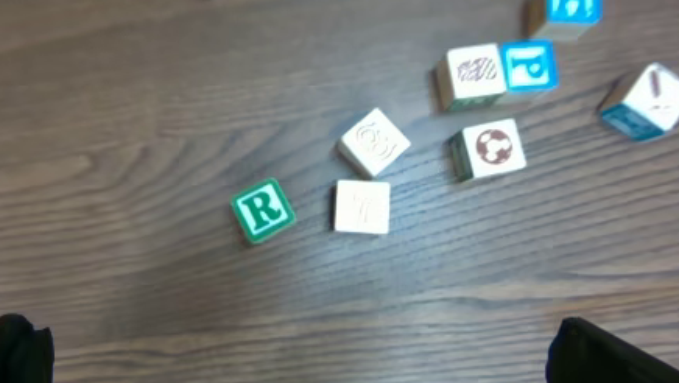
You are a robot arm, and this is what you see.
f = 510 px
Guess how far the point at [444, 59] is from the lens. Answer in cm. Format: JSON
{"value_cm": 31.5}
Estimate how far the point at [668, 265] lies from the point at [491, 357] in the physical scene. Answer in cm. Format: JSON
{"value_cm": 12.2}
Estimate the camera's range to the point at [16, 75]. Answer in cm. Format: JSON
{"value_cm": 32.2}
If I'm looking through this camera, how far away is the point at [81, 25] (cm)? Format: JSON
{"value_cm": 32.9}
